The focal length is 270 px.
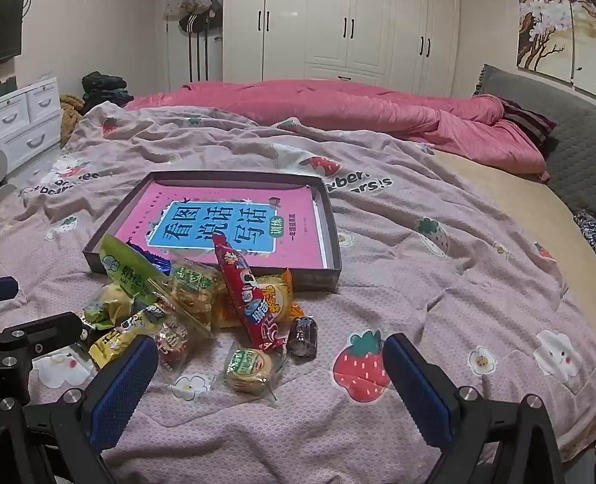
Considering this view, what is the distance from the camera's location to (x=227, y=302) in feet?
0.785

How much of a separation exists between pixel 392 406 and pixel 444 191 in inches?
17.42

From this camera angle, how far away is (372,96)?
1.269 m

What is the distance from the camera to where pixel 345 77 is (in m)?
2.319

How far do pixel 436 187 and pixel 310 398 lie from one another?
1.552ft

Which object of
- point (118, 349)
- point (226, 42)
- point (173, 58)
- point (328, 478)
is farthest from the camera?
point (173, 58)

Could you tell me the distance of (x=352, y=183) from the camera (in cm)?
47.2

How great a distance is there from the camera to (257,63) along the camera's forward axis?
87.43 inches

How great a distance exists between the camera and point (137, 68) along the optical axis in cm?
213.4

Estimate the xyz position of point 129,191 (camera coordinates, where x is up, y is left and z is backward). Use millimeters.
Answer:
(95, 296, -413)

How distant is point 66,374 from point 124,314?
94mm

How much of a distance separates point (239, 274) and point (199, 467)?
0.536 feet

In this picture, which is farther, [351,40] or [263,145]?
[351,40]

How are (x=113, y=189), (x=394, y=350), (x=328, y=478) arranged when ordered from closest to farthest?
1. (x=394, y=350)
2. (x=328, y=478)
3. (x=113, y=189)

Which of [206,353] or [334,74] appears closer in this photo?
[206,353]

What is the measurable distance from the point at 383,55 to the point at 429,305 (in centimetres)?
277.7

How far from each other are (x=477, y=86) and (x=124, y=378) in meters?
2.507

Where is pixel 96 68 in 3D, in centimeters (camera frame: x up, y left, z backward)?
(155.5, 166.8, -150.5)

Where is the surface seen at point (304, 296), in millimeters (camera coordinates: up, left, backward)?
(-56, -8, -282)

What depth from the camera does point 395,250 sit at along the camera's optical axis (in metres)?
0.368

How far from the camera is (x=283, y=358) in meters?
0.214

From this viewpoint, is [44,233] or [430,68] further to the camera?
[430,68]

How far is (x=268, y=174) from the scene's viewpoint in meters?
0.449
